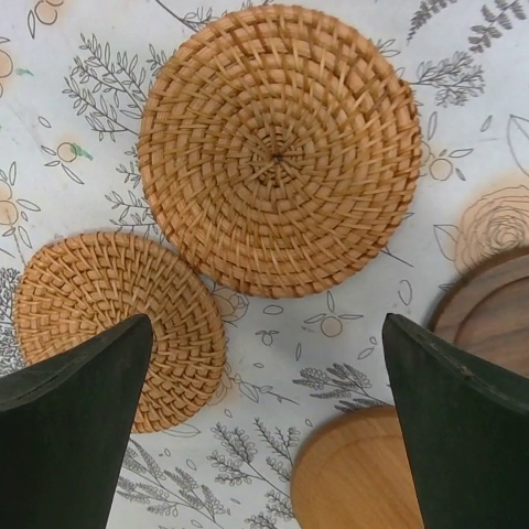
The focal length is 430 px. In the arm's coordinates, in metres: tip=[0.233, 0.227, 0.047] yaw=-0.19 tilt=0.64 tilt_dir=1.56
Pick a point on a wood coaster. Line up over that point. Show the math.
Wood coaster: at (352, 478)
Going straight down, the gripper lands at: (277, 298)
Offset right in the picture ≈ 0.035 m
Offset up in the picture ≈ -0.085 m
Picture right, in the arm's axes = (cos(yaw), sin(yaw)) = (cos(-0.19), sin(-0.19)) = (0.982, -0.189)
Picture up, in the arm's axes = (-sin(yaw), cos(yaw)) = (0.189, 0.982)
Move = offset right * picture right + offset up * picture up = 0.035 * (0.982, -0.189) + (-0.085) * (0.189, 0.982) = (0.018, -0.090) m
Goal = tip + move = (0.233, 0.227) + (0.018, -0.090) = (0.251, 0.137) m
Length of the move = sqrt(0.018^2 + (-0.090)^2) = 0.092 m
Already lined up (within 0.02 m)? 0.092 >= 0.02, so no
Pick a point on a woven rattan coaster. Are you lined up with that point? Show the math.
Woven rattan coaster: at (278, 148)
Going straight down, the gripper lands at: (277, 298)
Offset right in the picture ≈ 0.000 m
Offset up in the picture ≈ 0.060 m
Picture right, in the arm's axes = (cos(yaw), sin(yaw)) = (cos(-0.19), sin(-0.19)) = (0.982, -0.189)
Picture up, in the arm's axes = (-sin(yaw), cos(yaw)) = (0.189, 0.982)
Move = offset right * picture right + offset up * picture up = 0.000 * (0.982, -0.189) + 0.060 * (0.189, 0.982) = (0.011, 0.059) m
Goal = tip + move = (0.233, 0.227) + (0.011, 0.059) = (0.244, 0.286) m
Length of the move = sqrt(0.011^2 + 0.059^2) = 0.060 m
Lined up (within 0.02 m)? 0.060 >= 0.02, so no
